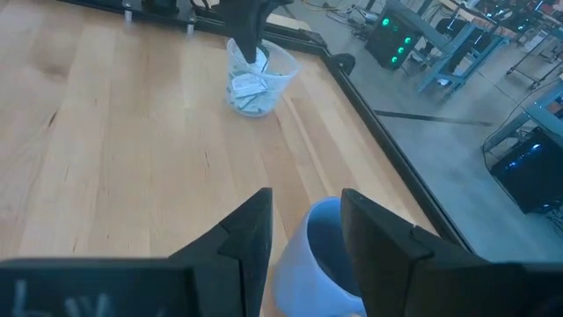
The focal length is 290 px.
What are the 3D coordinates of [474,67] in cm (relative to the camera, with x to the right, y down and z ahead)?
(217.7, -100.7, 317.9)

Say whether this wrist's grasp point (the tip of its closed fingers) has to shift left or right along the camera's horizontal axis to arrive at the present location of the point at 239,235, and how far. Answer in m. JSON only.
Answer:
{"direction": "left", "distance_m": 0.020}

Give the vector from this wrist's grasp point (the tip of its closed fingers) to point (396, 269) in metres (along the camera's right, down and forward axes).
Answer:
(0.016, 0.008, -0.043)

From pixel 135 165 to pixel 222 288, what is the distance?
301mm

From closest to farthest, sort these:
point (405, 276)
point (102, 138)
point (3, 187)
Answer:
point (405, 276)
point (3, 187)
point (102, 138)

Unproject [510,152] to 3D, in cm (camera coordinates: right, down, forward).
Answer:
(193.0, -3.1, 237.2)

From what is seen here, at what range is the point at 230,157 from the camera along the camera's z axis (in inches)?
14.36

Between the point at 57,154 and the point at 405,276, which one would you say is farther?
the point at 57,154

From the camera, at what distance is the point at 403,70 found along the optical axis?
3.382m

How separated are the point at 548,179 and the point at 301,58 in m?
2.492

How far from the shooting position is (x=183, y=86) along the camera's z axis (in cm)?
42.3

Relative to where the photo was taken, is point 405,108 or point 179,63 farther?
point 405,108

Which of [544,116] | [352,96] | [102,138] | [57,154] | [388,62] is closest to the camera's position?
[57,154]

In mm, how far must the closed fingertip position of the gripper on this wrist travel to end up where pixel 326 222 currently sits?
144

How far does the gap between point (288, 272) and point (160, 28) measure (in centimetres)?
48.1

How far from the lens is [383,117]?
2.440 m

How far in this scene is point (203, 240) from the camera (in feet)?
0.210

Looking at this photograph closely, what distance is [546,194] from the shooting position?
211.3cm

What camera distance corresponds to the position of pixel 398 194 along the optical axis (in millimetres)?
434

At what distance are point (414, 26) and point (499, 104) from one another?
1.348m

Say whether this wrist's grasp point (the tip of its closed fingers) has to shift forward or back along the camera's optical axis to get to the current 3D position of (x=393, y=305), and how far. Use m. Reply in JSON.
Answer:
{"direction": "back", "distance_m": 0.041}

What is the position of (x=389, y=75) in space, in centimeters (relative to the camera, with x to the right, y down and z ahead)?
(118.0, -89.5, 311.9)

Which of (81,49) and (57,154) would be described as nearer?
(57,154)

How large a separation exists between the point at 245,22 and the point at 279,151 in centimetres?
17.3

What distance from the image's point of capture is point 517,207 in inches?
88.09

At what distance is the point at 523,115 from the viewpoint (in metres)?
2.512

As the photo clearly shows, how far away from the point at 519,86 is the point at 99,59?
3.901 meters
